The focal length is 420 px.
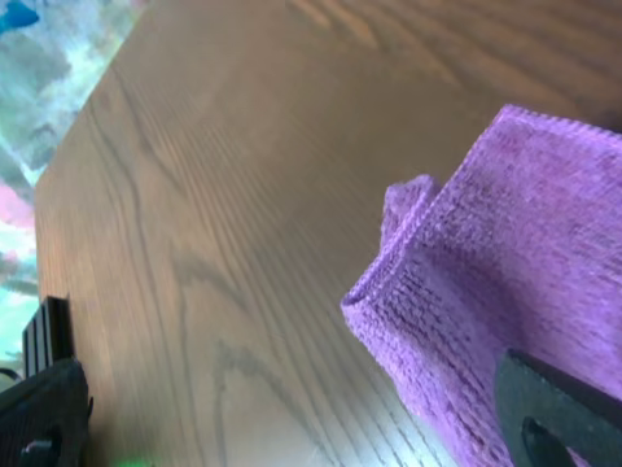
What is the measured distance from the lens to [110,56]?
87.4cm

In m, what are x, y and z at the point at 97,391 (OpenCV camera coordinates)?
(-0.186, 0.138, 0.354)

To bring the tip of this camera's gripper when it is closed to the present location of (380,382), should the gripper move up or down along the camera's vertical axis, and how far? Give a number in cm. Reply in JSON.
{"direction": "down", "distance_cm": 3.5}

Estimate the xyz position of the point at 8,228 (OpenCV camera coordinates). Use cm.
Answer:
(-75.3, -1.1, 98.7)

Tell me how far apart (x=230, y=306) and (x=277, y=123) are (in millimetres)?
141

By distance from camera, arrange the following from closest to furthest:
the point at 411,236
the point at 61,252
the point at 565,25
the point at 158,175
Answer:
the point at 411,236 → the point at 565,25 → the point at 158,175 → the point at 61,252

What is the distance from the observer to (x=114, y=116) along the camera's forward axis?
55.8 centimetres

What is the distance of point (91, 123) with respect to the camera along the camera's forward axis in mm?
611

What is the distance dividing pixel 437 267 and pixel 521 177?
0.130 feet

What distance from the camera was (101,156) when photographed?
535 mm

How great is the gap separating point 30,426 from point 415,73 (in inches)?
9.73

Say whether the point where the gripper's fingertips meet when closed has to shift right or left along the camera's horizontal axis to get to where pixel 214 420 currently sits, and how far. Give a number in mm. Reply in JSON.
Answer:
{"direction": "left", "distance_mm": 53}

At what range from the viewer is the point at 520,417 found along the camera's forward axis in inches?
3.47

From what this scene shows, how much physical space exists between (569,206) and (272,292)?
0.172 metres

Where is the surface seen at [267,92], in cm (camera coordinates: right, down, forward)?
(-3.6, -11.5, 34.1)

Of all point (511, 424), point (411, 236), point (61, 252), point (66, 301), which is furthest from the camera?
point (61, 252)

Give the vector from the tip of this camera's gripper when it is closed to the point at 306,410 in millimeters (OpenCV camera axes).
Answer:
(4, 58, 126)

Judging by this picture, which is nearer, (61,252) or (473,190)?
(473,190)

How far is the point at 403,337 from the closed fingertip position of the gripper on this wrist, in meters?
0.056

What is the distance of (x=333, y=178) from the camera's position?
26.3 cm

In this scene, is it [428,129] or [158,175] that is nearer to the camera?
[428,129]

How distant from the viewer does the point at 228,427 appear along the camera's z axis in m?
0.249

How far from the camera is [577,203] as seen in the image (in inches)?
5.13

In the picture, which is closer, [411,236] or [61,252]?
[411,236]

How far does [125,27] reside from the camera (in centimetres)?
85.8

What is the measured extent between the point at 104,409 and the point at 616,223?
36.8 centimetres

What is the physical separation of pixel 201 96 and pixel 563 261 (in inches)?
14.34
